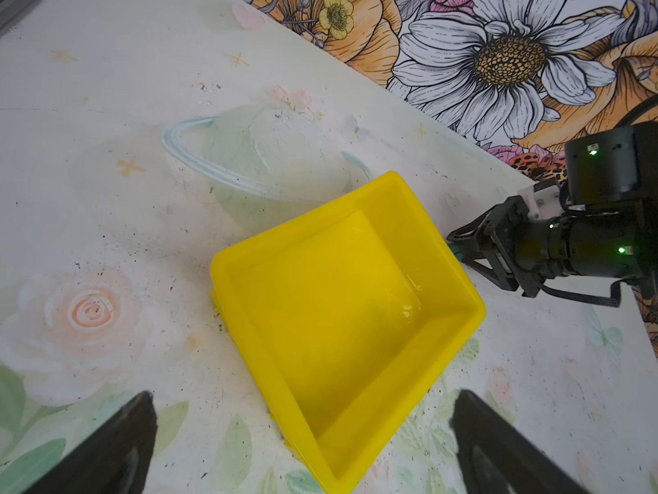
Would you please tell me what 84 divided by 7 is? 12
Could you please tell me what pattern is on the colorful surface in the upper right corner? It has a bold floral print with a large white daisy and orange flowers.
How far does the point at (401, 273) lie from the point of view of this shot in cm? Reply in plain English. The point at (401, 273) sits 39.7 cm from the camera.
From the camera's point of view, how much farther is the point at (190, 39) than the point at (588, 149) in cm? Reply in plain English. Along the optical axis, the point at (190, 39) is offset behind the point at (588, 149) by 9.1 cm.
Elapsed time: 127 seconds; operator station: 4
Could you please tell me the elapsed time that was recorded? 127 seconds
Which of the point at (235, 324) or the yellow bin @ (306, 221) is the shorter distance from the camera? Reply in plain English. Of the yellow bin @ (306, 221) and the point at (235, 324), the one nearer the lens is the point at (235, 324).
Which lies at a shorter distance from the camera: the point at (468, 480) or the point at (182, 257)? Reply in plain English. Out of the point at (468, 480) and the point at (182, 257), closest to the camera is the point at (468, 480).
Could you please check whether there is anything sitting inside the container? No, the container is empty.
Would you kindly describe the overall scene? An empty yellow container sits on a pale surface decorated with faded flowers, leaves and a ringed planet. A black robotic gripper with green lights reaches in from the right, near a brightly printed floral area. Two dark, blurry fingers are visible at the bottom of the view.
